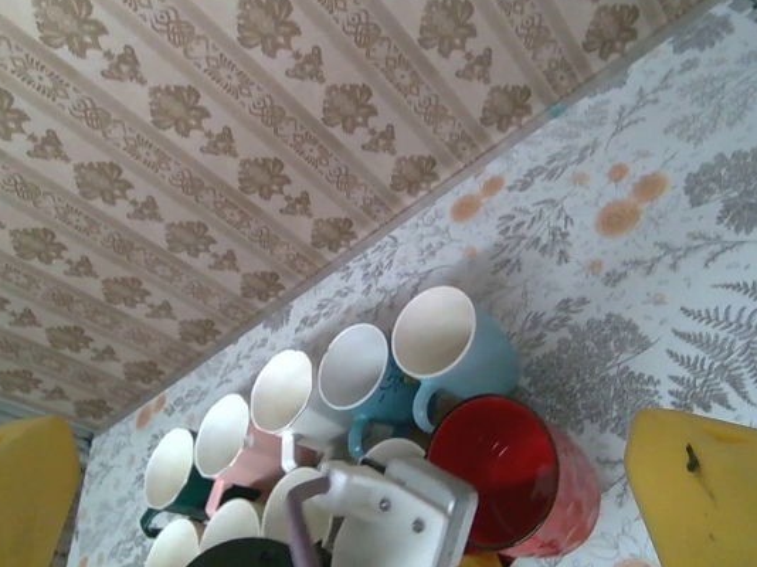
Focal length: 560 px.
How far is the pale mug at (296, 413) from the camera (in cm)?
55.5
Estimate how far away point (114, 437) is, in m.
0.918
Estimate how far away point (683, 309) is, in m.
0.443
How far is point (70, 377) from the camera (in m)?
0.909
